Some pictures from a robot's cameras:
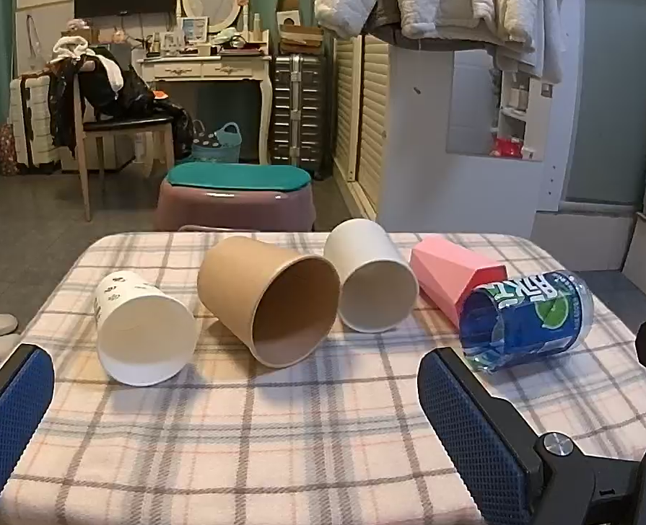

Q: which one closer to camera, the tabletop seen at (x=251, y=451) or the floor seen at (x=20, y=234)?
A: the tabletop
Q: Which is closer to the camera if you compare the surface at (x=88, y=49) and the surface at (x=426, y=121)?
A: the surface at (x=426, y=121)
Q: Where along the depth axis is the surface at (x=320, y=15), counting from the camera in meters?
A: about 0.95 m
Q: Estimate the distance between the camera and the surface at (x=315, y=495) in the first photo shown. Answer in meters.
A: about 0.23 m
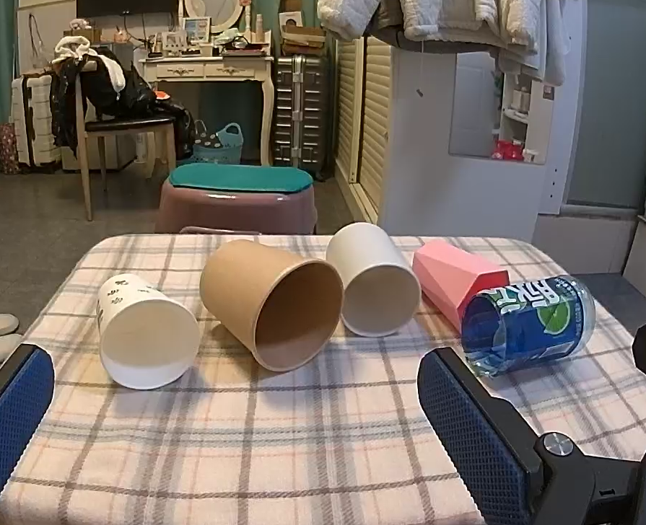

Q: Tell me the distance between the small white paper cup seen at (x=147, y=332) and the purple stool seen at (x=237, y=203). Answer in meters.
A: about 0.58 m
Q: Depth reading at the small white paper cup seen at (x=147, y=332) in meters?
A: about 0.28 m
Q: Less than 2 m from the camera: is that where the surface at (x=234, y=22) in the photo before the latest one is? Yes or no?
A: no
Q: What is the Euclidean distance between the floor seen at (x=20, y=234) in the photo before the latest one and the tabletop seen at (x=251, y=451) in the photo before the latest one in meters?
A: about 1.86 m
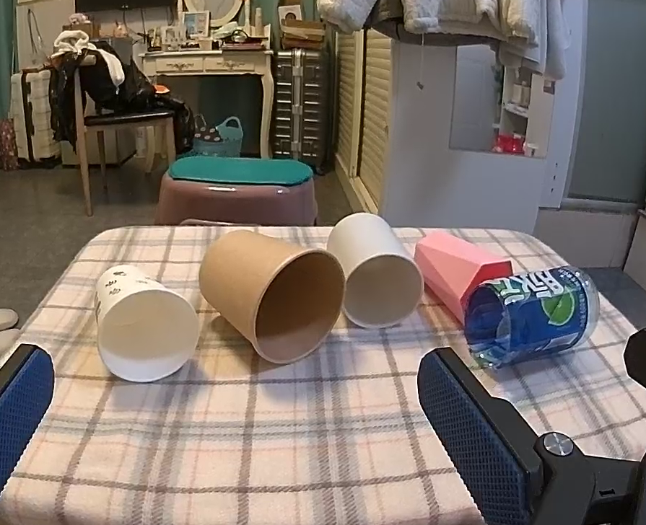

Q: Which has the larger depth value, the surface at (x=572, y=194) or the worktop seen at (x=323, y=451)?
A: the surface at (x=572, y=194)
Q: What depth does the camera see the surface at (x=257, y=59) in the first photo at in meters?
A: about 2.22 m
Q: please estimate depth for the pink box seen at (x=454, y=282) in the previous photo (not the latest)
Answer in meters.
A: about 0.38 m
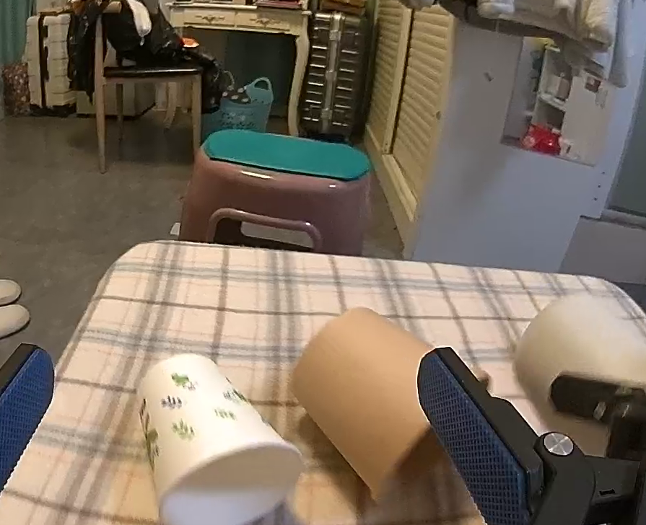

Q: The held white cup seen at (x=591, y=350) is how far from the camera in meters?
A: about 0.18 m
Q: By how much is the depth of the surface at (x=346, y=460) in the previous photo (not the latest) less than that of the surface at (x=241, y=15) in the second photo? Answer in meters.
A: 2.12 m
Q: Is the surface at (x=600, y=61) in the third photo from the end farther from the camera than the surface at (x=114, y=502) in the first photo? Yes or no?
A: yes
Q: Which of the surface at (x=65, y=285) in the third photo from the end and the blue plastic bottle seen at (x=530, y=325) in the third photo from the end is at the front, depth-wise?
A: the blue plastic bottle seen at (x=530, y=325) in the third photo from the end
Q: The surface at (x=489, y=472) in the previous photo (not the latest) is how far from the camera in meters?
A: about 0.08 m
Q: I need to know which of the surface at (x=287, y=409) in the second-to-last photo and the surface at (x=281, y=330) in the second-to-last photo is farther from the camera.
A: the surface at (x=281, y=330) in the second-to-last photo
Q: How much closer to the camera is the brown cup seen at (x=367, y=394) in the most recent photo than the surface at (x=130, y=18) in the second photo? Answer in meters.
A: 2.12 m
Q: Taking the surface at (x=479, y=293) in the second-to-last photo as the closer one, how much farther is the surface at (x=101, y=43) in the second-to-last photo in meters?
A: about 1.41 m
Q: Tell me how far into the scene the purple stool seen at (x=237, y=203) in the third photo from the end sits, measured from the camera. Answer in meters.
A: about 0.84 m
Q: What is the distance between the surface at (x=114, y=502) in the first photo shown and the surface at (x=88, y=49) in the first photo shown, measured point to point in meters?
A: about 2.06 m
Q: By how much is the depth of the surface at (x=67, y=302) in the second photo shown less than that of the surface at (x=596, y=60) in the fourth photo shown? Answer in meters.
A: 0.63 m
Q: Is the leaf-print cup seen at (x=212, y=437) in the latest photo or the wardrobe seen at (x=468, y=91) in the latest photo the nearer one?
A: the leaf-print cup
